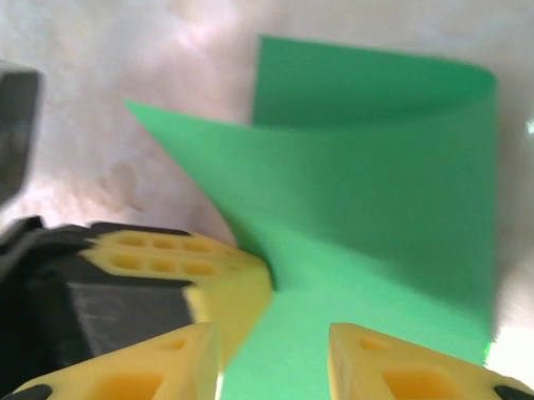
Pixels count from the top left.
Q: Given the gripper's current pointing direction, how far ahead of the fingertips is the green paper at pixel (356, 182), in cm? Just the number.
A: 4.2
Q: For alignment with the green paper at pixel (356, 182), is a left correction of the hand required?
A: No
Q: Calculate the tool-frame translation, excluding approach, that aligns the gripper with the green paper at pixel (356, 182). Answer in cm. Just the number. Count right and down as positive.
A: 2.5, -2.0
